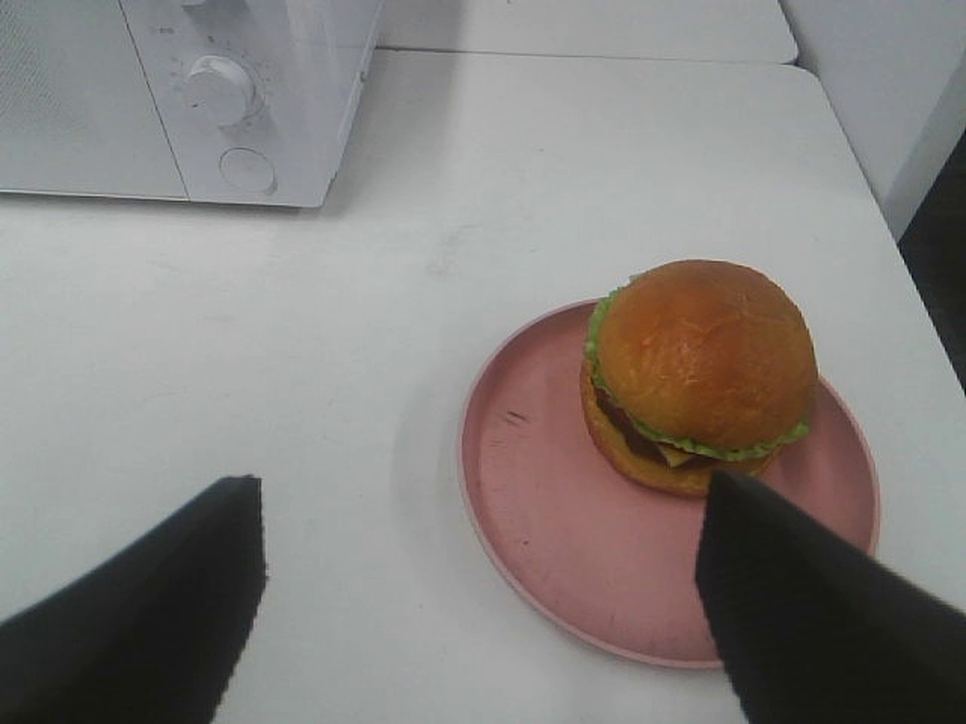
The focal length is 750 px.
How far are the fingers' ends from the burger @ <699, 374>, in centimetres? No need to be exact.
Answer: 21 cm from the fingertips.
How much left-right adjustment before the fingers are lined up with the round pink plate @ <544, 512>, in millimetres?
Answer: Maybe 35 mm right.
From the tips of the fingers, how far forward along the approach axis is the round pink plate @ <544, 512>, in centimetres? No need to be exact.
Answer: Around 22 cm forward.
